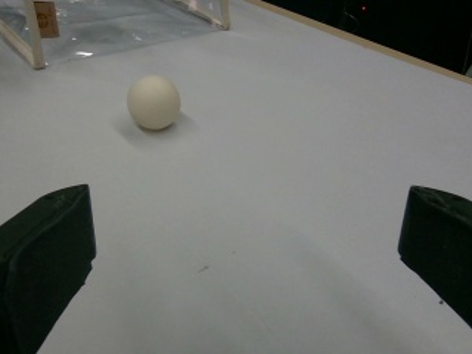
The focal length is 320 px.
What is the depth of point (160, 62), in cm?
33.9
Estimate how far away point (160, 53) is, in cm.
35.6
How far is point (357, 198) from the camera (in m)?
0.209
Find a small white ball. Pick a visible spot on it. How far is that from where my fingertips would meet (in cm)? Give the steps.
Where the fingertips would meet: pixel (244, 201), depth ≈ 11.2 cm
Small white ball: pixel (154, 103), depth ≈ 22.7 cm
Forward = object depth − fingertip depth = 22.7 − 11.2 = 11.5 cm
Right of the fingertips ≈ -5.5 cm
Down from the fingertips ≈ -6.1 cm
Distance = √(forward² + right² + down²) = √(11.5² + (-5.5)² + (-6.1)²) = 14.1 cm
